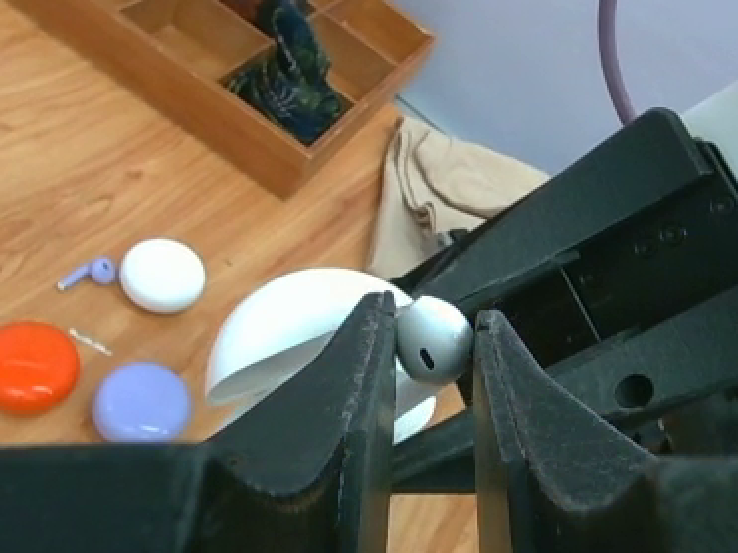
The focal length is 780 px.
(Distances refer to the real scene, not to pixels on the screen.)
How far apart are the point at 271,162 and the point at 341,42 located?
17.1 cm

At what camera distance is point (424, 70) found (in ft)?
2.58

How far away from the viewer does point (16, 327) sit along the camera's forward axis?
1.362 ft

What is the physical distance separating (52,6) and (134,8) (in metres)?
0.06

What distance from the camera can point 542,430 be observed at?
8.6cm

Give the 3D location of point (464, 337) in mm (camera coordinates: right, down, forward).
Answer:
(18, 11, 144)

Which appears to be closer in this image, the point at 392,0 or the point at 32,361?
the point at 32,361

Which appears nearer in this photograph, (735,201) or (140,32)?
(735,201)

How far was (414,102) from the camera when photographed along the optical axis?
0.81m

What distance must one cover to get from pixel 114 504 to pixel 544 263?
0.17 meters

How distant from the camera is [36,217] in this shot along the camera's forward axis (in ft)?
1.58

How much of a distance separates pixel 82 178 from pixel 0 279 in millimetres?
95

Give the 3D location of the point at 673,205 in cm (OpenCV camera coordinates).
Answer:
(7.9, -1.8, 19.5)

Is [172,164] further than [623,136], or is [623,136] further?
[172,164]

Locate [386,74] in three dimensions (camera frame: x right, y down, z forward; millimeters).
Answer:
(16, -177, 673)

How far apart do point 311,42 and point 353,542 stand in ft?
1.75

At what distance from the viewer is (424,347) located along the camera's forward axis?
144 millimetres

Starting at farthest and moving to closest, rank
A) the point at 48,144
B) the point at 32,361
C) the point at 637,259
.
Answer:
1. the point at 48,144
2. the point at 32,361
3. the point at 637,259

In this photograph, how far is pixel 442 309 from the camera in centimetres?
14.3

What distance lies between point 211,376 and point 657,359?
103mm

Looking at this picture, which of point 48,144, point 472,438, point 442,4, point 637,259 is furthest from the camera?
point 442,4

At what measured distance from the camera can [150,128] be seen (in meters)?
0.57

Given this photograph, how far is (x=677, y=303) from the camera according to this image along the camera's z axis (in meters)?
0.20
